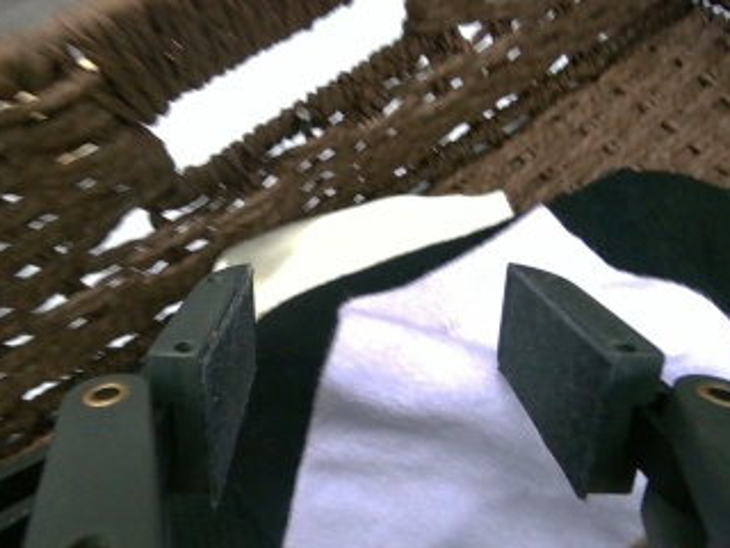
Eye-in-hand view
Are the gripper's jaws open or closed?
The gripper's jaws are open, with a gap between them.
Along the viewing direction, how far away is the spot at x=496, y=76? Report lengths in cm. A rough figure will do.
The depth is 17 cm.
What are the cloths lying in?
The cloths are lying in a brown woven basket.
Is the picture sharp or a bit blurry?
The picture is a bit blurry, with soft detail.
